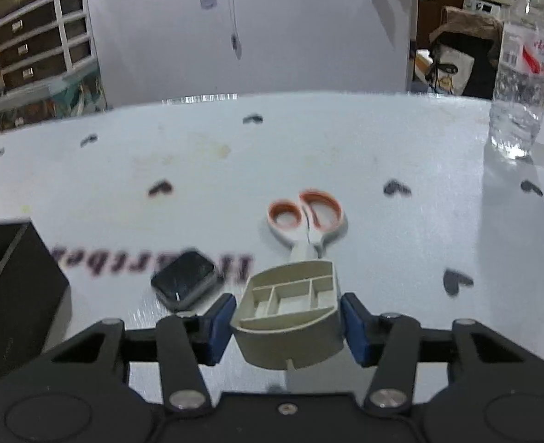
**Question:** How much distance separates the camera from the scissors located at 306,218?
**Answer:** ~27.6 cm

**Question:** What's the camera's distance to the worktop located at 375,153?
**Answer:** ~35.6 cm

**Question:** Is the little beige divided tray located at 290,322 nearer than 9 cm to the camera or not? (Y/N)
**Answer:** N

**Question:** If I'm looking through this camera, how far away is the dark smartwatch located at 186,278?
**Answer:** ~23.3 cm

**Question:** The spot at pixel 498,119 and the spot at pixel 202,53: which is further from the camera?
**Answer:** the spot at pixel 202,53

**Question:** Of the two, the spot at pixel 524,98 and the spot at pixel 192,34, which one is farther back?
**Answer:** the spot at pixel 192,34

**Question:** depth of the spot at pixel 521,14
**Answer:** ~24.3 cm

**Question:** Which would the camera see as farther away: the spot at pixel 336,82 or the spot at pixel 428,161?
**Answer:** the spot at pixel 336,82

